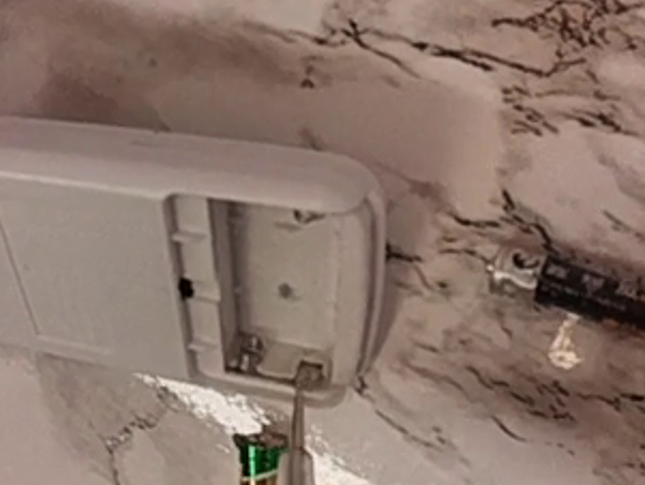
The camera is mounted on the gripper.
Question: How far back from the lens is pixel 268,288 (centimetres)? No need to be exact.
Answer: 13 cm.

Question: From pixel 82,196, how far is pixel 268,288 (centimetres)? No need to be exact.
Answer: 4 cm.

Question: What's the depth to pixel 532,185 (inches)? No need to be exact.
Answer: 5 in.

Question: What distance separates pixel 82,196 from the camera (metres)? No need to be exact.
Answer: 0.12 m.

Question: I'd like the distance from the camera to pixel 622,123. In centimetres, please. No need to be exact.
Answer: 13 cm.

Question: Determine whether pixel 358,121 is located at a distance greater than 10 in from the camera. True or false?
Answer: False.

